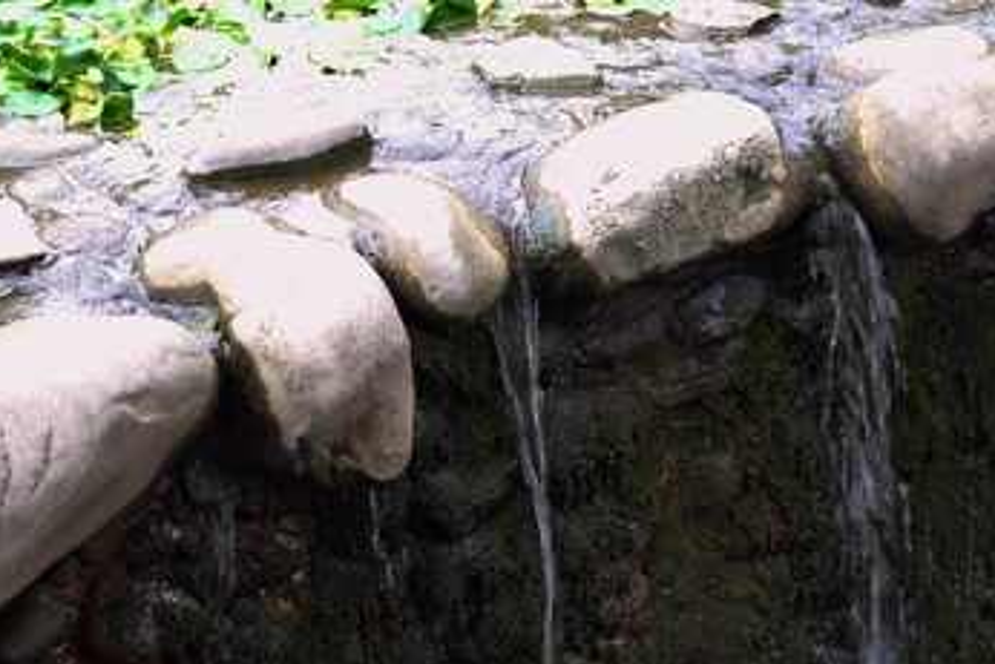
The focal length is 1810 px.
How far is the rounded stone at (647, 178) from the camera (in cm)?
213.5
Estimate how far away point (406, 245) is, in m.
1.985
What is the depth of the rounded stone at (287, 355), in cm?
184.7
